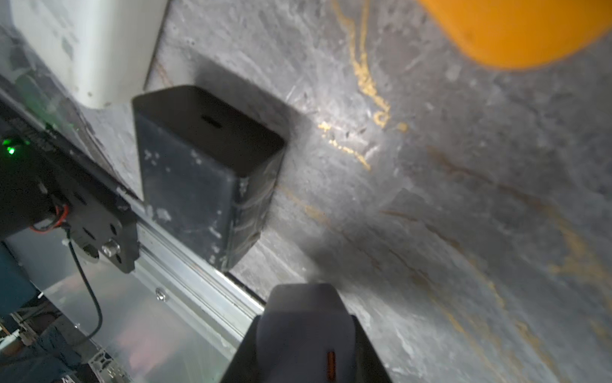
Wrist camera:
The plug at 191,168: more than 20 centimetres from the lens or not? Answer yes or no. -> no
So how far away from us is point 395,246 in this picture, in centimetres? -> 9.1
From where this photo was taken, how far away is point 202,336, in centimetres? -> 20.8
What's the range from the camera to point 15,49, in centimetres? -> 15.2
